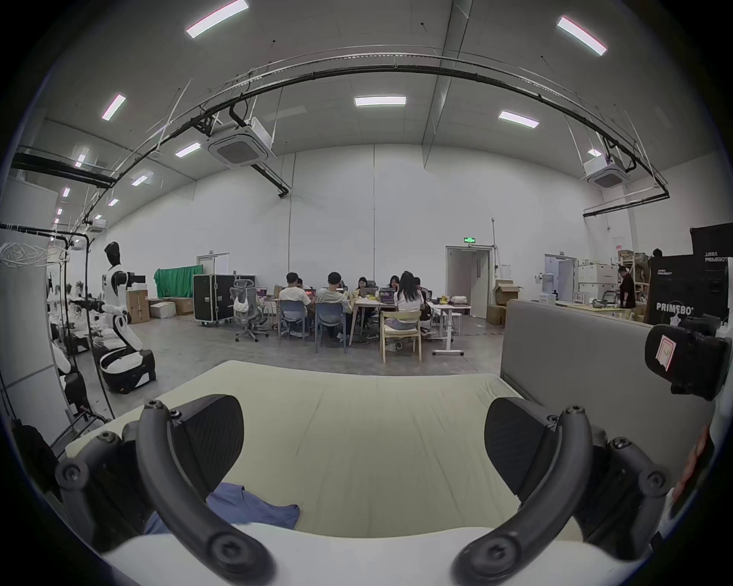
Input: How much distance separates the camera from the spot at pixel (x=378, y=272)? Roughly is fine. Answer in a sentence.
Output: The spot at pixel (x=378, y=272) is at a depth of 20 ft.
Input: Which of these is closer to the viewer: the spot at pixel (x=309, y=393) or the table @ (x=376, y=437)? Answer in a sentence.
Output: Between the spot at pixel (x=309, y=393) and the table @ (x=376, y=437), the one that comes first in depth is the table @ (x=376, y=437).
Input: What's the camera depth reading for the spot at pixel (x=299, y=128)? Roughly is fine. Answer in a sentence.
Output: The camera sees the spot at pixel (x=299, y=128) at a depth of 16 ft.
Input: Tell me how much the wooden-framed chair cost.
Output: Can't tell from the photo.
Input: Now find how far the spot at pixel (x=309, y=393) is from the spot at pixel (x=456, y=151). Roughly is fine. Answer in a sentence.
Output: The distance from the spot at pixel (x=456, y=151) to the spot at pixel (x=309, y=393) is 25 ft.
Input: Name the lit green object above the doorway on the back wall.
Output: It is an illuminated exit sign.
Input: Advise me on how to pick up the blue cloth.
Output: Pinch a raised fold of the fabric and lift it gently so it doesn't snag or drag.
